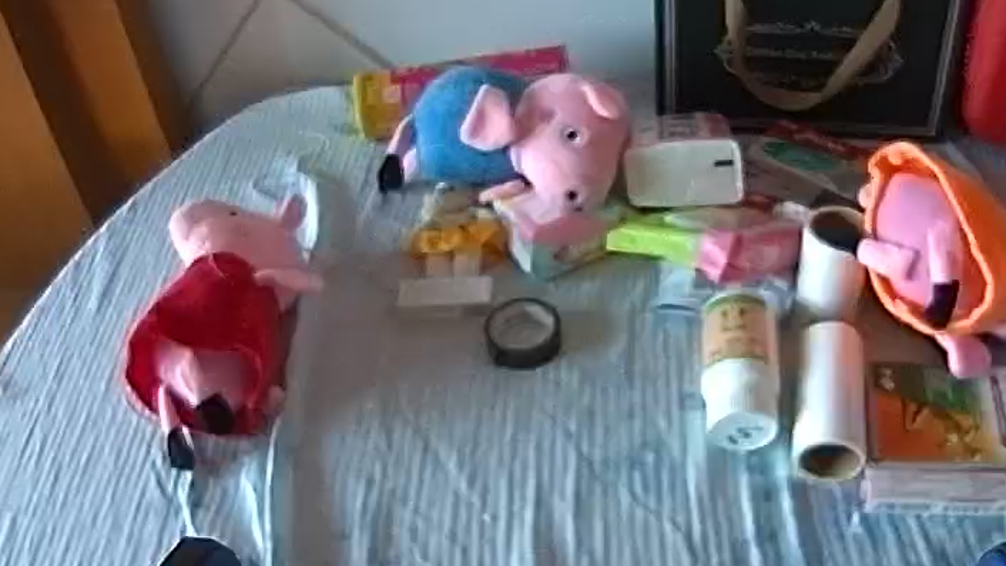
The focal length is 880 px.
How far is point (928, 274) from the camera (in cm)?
52.7
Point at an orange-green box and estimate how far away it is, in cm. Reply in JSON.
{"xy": [969, 436], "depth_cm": 55.0}
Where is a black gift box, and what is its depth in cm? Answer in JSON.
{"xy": [804, 20], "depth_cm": 74.0}
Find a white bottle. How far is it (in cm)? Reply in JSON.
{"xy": [738, 364], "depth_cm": 57.1}
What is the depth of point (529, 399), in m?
0.613
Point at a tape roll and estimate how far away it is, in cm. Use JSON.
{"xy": [522, 332], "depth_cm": 65.3}
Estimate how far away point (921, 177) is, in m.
0.550
